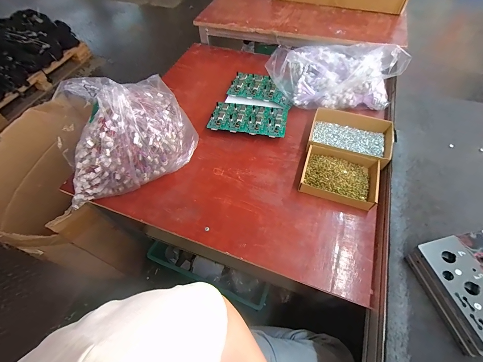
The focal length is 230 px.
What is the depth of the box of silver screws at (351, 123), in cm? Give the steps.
Endpoints: (311, 126), (392, 146)
Physical size ≈ 23.6 cm
Size in pixels = √((392 - 311)² + (146 - 126)²) = 83 px
Depth = focal length × physical size / size in pixels = 230 × 23.6 / 83 = 65.4 cm
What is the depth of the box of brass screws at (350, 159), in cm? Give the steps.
Endpoints: (302, 169), (379, 187)
Physical size ≈ 20.0 cm
Size in pixels = √((379 - 302)² + (187 - 169)²) = 79 px
Depth = focal length × physical size / size in pixels = 230 × 20.0 / 79 = 58.2 cm
